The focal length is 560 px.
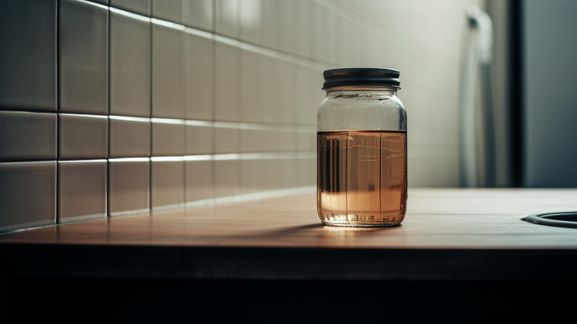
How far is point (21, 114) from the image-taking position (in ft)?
2.27

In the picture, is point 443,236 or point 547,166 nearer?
point 443,236

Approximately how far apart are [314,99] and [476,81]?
1792mm

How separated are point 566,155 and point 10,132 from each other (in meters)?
2.51

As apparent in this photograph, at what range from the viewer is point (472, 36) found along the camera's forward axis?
2768 mm

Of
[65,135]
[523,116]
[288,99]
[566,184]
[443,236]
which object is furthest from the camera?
[523,116]

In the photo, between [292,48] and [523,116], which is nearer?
[292,48]

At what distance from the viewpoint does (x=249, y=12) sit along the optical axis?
1198 millimetres

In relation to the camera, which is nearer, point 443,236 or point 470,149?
point 443,236

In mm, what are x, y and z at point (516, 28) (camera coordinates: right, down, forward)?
(1335, -779, 3262)

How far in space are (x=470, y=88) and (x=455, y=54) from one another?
0.21 meters

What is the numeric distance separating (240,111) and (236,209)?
0.93 feet

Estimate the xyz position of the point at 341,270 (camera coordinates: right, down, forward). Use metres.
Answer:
(0.05, 0.10, 0.53)

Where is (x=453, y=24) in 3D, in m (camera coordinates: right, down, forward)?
(0.80, -0.67, 2.70)

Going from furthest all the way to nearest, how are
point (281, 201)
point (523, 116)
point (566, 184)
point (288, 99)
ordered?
point (523, 116) → point (566, 184) → point (288, 99) → point (281, 201)

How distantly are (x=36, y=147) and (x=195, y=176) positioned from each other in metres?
0.37

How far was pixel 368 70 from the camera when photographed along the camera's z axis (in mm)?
672

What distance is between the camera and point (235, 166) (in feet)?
3.84

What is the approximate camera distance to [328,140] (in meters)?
0.69

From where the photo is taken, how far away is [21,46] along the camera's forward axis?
0.69 metres

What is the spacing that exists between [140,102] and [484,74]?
248cm

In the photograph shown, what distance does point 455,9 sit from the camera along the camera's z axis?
8.82 ft

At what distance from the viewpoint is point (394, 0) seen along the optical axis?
2.05 metres
